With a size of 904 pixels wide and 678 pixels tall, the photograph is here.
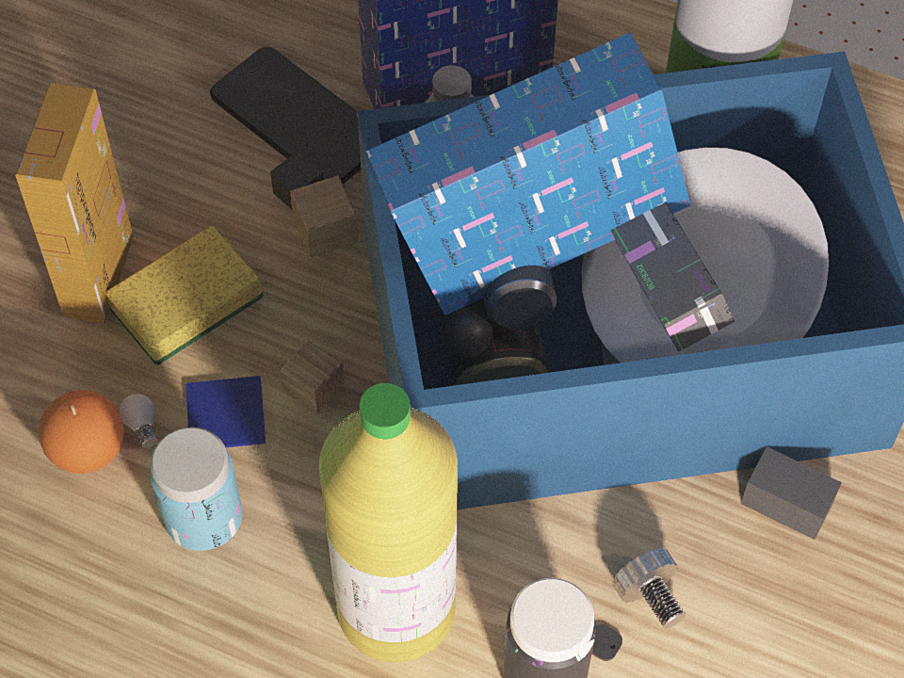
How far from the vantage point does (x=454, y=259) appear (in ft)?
4.31

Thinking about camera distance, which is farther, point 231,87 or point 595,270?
point 231,87

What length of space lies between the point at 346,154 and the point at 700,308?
409 mm

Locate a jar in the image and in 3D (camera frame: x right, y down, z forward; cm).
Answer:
(196, 489), at (-18.2, 10.7, 130.5)

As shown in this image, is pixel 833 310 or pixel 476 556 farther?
pixel 833 310

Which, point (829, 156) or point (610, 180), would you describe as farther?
point (829, 156)

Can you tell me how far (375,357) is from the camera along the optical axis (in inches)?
57.99

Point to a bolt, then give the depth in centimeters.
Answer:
(651,585), 133.8 centimeters

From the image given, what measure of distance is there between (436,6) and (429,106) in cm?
12.4

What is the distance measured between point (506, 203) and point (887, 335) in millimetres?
283

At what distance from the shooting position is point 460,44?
1.52 m

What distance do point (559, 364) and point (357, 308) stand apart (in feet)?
0.56

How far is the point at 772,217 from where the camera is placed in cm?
138.9

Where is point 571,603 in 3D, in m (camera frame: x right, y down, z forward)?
(0.081, 0.179, 1.243)

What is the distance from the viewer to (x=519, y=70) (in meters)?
1.58

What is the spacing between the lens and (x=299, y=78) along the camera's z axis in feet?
5.27

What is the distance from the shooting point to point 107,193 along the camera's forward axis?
143.7 cm

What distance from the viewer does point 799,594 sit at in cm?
137.0

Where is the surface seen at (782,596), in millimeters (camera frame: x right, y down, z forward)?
(247, 192, 1369)
